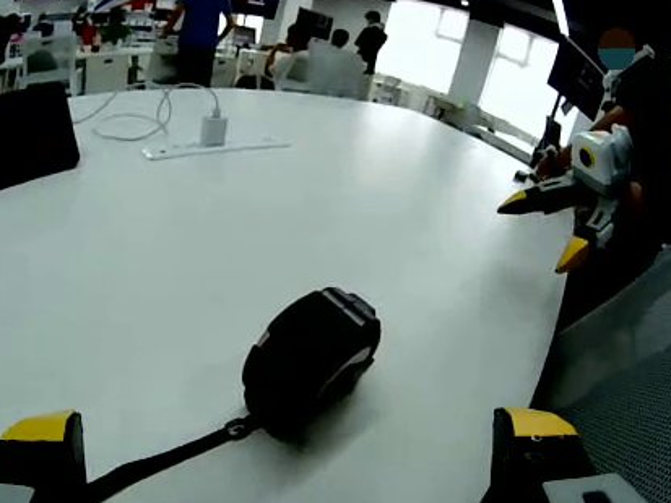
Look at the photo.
How much distance separates the camera from the point at (x=257, y=213)? [mm]
Answer: Looks like 421 millimetres.
How distant is the point at (x=272, y=279) from the point at (x=264, y=135)? [mm]
Answer: Around 491 millimetres, point to point.
Is the point at (x=127, y=214) further away from the camera than the point at (x=421, y=202)?
Answer: no
